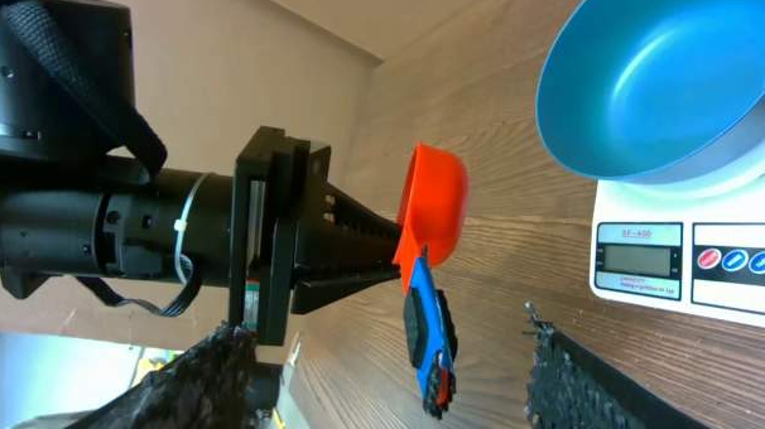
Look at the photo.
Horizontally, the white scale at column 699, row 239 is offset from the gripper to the right.
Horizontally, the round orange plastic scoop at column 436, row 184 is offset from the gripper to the right.
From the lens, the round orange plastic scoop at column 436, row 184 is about 20 cm away.
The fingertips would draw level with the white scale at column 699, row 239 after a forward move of 17 cm.
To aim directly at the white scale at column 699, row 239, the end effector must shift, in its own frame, down.
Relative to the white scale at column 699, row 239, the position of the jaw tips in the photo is lower.
